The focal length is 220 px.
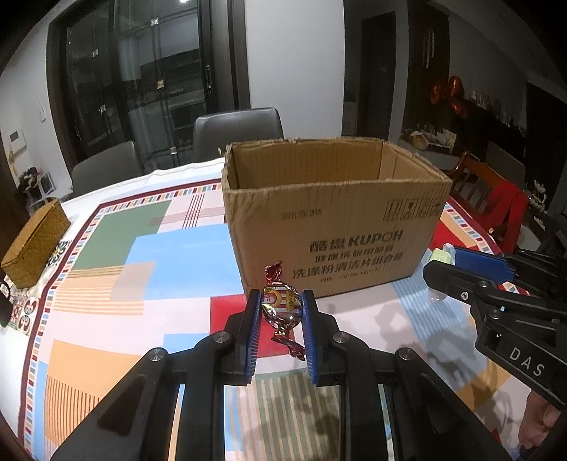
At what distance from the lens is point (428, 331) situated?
210 millimetres

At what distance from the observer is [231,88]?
1095 millimetres

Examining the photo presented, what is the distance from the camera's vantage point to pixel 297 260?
0.667 ft

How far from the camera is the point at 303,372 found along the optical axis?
19.4 centimetres

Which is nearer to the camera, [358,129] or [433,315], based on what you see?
[433,315]

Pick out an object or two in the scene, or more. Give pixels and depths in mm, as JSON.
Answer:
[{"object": "colour-block tablecloth", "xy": [170, 248], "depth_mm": 334}, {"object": "foil-wrapped twist candy", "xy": [282, 305], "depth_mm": 107}]

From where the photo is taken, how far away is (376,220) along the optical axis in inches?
7.29

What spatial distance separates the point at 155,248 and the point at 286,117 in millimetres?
1201

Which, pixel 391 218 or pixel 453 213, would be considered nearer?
pixel 391 218

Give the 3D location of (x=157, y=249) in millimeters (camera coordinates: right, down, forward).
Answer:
(-214, 14, 335)

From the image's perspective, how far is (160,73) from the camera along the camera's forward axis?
0.932 m

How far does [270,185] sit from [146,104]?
1.452m

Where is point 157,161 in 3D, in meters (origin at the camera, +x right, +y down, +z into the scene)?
(-0.937, -0.602, 1.379)

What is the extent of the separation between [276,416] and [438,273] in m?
0.186

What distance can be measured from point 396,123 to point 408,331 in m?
2.698

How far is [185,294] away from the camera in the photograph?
26.8cm

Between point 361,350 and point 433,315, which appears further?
point 433,315

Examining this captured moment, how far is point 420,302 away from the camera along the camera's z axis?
0.795 feet
